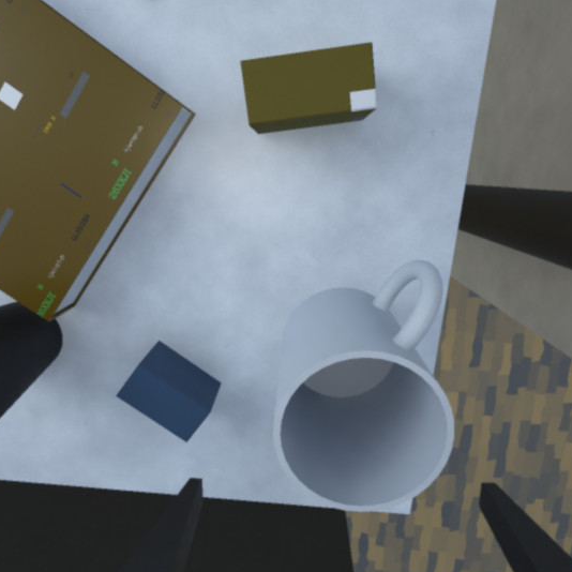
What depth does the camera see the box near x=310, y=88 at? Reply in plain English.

Somewhere near 206 millimetres.

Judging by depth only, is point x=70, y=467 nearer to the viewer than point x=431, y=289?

No.

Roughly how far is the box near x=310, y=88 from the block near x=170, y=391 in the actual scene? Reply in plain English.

About 179 millimetres.

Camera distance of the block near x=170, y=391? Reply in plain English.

That's 259 millimetres.

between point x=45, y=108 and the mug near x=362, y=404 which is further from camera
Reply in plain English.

The mug near x=362, y=404, by depth.

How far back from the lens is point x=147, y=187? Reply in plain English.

Estimated at 269 millimetres.

